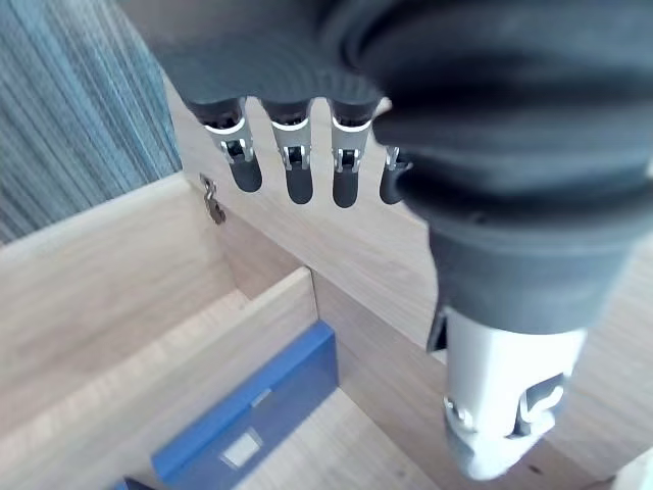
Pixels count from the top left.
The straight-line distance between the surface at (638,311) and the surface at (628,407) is 80 mm.
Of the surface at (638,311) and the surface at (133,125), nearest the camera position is the surface at (638,311).
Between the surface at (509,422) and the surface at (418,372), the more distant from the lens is the surface at (418,372).
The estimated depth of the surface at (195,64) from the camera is 75 mm.
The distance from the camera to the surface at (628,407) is 221 mm.
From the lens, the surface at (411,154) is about 68 mm away.
